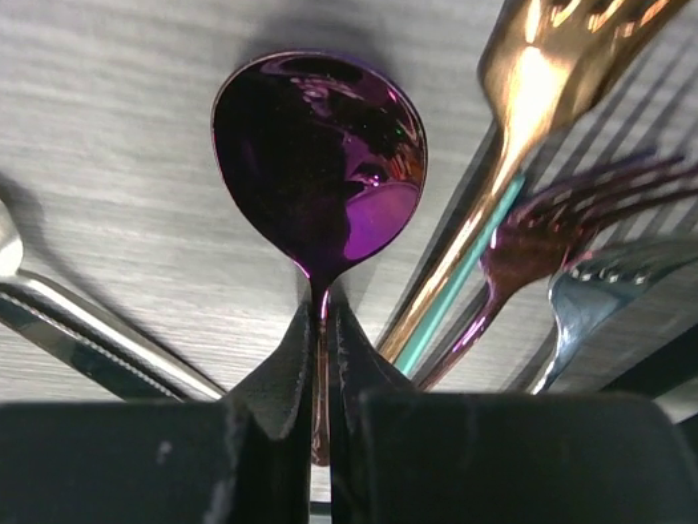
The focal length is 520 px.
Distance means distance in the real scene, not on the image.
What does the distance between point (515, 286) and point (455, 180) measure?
41 mm

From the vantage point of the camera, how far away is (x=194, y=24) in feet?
0.271

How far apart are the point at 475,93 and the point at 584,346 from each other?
4.08 inches

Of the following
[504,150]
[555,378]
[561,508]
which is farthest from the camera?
[555,378]

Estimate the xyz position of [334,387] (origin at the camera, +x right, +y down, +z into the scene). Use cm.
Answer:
(-0.3, 2.2, 9.0)

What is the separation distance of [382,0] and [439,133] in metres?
0.029

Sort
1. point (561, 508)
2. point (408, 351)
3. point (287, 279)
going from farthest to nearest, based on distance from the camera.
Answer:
point (408, 351) > point (287, 279) > point (561, 508)

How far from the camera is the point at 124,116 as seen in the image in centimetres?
9.7

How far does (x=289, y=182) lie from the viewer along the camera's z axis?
104 mm

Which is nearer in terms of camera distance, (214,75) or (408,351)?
(214,75)

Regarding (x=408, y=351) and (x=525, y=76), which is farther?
(x=408, y=351)

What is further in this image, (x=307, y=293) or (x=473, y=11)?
(x=307, y=293)

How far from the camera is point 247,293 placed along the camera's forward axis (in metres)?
0.142

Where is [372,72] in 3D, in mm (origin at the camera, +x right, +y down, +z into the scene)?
(4, -32, 86)

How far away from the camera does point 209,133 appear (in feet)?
0.328

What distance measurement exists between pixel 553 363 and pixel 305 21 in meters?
0.137

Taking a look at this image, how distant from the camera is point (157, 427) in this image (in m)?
0.033

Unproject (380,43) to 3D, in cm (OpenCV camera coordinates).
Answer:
(0.5, -3.6, 8.6)

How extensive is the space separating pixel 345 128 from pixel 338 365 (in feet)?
0.144

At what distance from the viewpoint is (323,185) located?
0.344 ft

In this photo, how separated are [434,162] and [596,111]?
31 millimetres

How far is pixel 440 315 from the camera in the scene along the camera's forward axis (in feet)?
0.474

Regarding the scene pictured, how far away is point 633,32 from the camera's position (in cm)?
8.3
